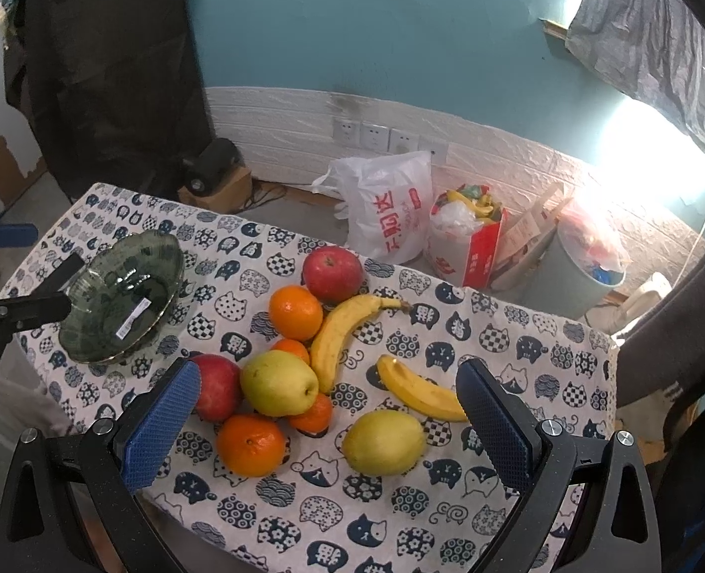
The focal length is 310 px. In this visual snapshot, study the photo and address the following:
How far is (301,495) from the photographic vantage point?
25.9cm

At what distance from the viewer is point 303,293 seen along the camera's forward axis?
34.1 centimetres

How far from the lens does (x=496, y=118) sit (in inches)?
24.83

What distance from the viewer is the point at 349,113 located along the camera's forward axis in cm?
77.5

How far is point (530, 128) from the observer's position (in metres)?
0.609

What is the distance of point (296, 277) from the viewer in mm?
415

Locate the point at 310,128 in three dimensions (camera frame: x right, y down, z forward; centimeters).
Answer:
(-12.4, -48.7, 85.7)

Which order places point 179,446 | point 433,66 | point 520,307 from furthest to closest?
point 433,66 > point 520,307 > point 179,446

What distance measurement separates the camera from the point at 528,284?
81.7 centimetres

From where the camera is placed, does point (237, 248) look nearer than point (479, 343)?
No

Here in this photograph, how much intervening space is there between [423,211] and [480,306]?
494 millimetres

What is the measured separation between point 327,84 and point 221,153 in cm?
45.7

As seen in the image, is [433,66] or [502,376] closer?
[502,376]

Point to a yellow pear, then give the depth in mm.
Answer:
(383, 442), 254 mm

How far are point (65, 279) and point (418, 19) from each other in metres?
0.948

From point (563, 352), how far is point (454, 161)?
61.2 cm

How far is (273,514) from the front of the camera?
0.238 meters

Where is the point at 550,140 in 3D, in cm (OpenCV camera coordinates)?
(51.6, -36.3, 60.2)
